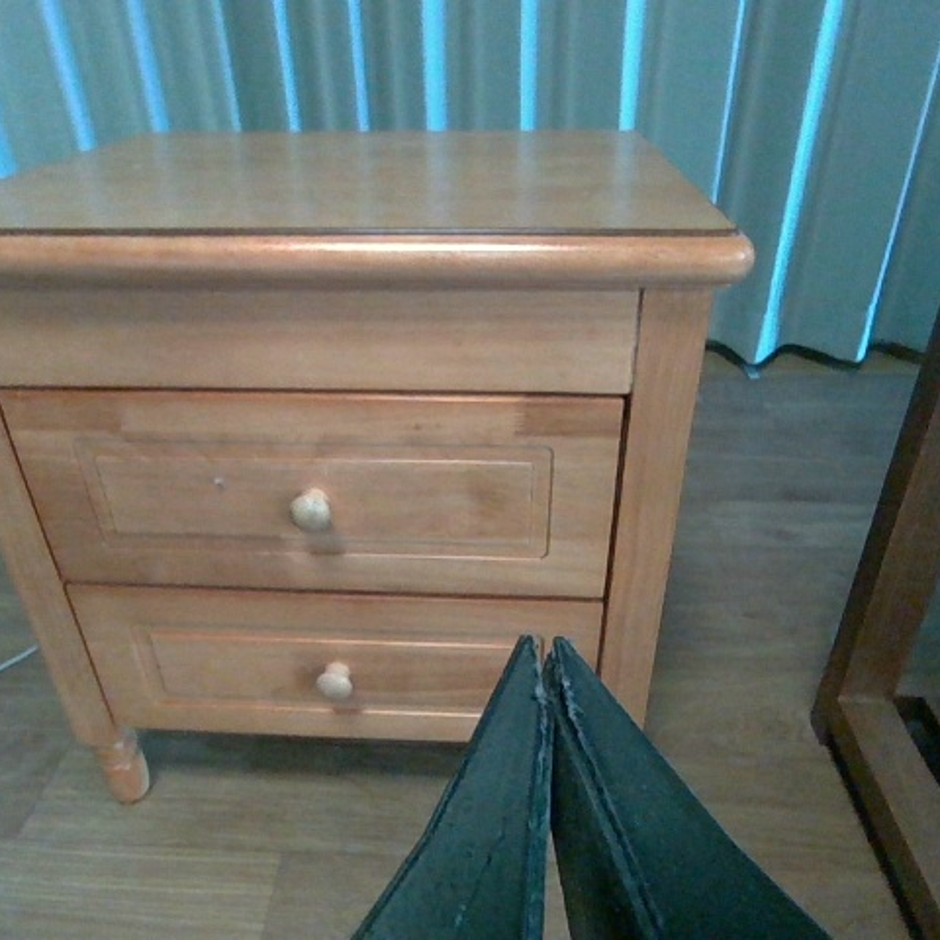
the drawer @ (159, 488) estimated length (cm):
36.8
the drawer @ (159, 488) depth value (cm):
48.9
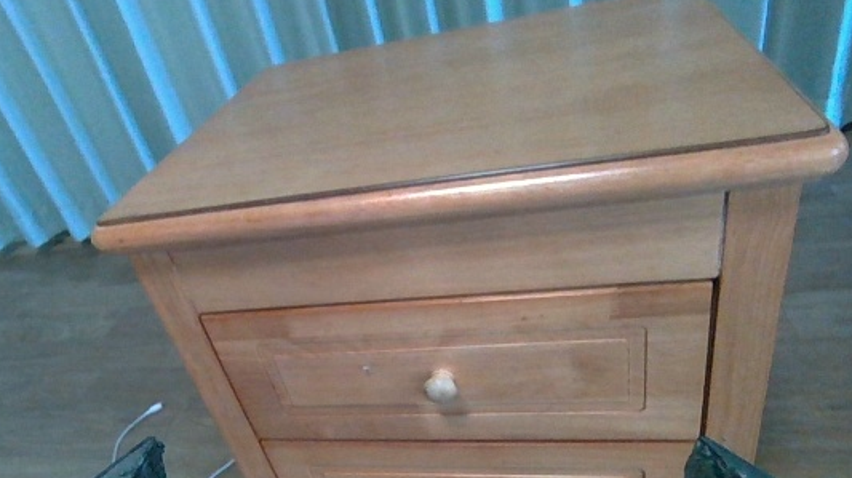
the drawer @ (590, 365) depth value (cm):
45.7
